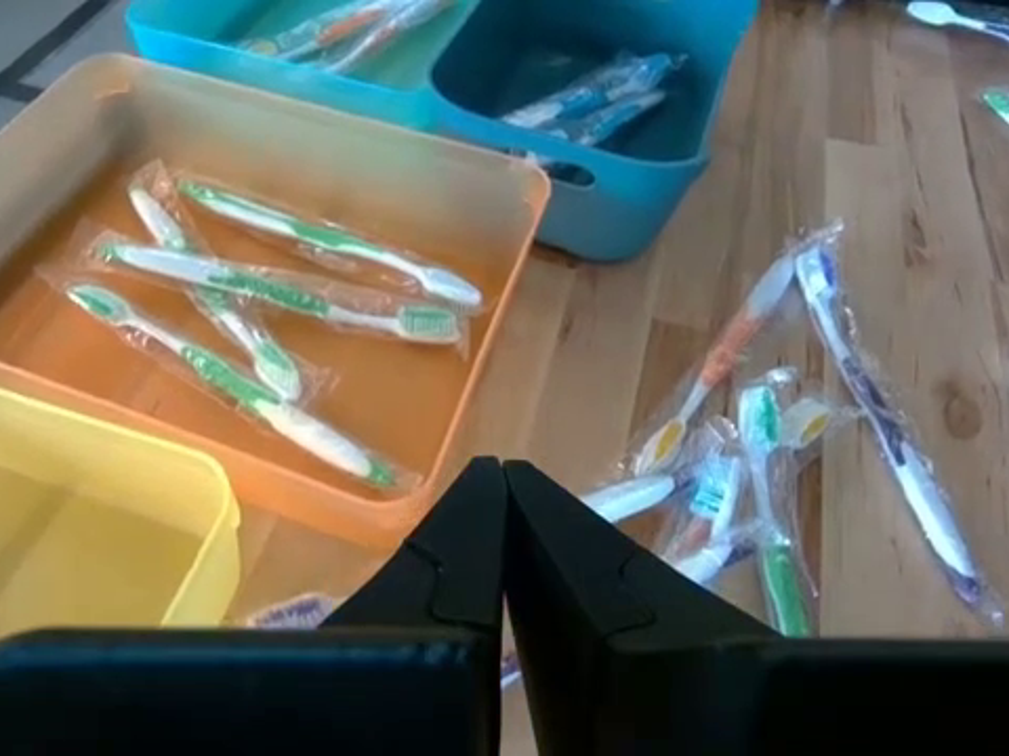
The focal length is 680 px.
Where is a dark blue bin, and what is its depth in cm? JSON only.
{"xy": [528, 43], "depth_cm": 45.4}
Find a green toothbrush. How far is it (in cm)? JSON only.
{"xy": [425, 324], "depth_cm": 33.0}
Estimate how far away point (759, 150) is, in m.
0.433
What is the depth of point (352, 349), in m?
0.332
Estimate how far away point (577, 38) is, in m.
0.457
